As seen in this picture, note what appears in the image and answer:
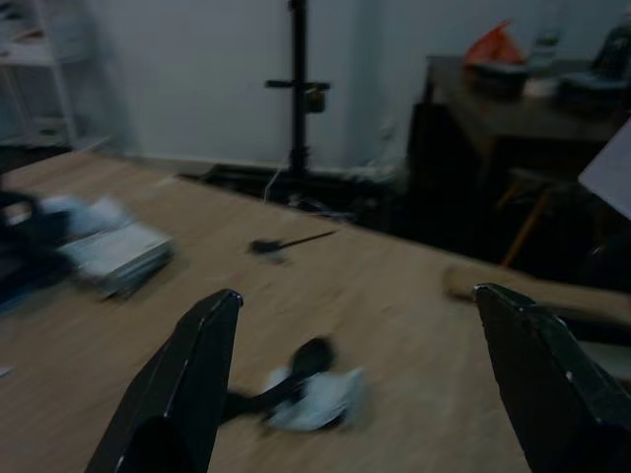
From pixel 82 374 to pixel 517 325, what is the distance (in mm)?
304

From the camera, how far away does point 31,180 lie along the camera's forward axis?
0.571m

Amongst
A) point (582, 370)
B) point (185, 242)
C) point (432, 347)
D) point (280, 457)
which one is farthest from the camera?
point (185, 242)

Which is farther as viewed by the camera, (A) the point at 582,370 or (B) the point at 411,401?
(B) the point at 411,401

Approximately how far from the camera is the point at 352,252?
41.5cm

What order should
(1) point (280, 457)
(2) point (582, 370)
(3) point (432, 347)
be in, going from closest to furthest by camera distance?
1. (2) point (582, 370)
2. (1) point (280, 457)
3. (3) point (432, 347)

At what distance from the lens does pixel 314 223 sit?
18.18 inches

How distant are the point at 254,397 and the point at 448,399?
5.15 inches

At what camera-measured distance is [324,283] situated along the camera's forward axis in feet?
1.221

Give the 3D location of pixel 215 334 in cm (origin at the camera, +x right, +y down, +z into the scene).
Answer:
(-2.3, 2.1, 8.9)

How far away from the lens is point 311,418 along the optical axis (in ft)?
0.852

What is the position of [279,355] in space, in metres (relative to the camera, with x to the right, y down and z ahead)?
(-0.031, 0.088, 0.303)

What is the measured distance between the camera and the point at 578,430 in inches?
2.66

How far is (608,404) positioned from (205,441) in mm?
71

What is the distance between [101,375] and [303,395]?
0.147 meters

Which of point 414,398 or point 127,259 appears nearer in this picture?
point 414,398

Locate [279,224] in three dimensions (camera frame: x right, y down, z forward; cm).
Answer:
(-4.7, -1.6, 45.8)

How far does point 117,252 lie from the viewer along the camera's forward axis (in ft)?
1.248

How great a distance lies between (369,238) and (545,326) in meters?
0.355

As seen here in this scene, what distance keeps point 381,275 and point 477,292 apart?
274 millimetres

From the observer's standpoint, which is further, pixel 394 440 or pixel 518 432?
pixel 394 440

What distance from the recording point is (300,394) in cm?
27.2

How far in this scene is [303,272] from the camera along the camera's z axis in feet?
1.266
